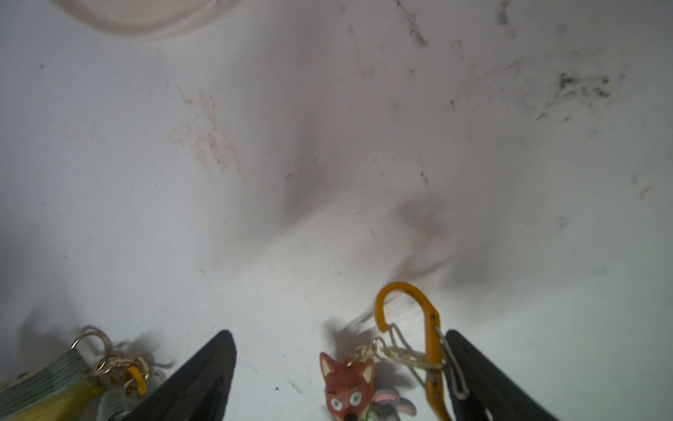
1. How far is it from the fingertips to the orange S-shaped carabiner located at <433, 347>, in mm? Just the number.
45
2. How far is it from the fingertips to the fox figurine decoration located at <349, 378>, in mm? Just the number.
33
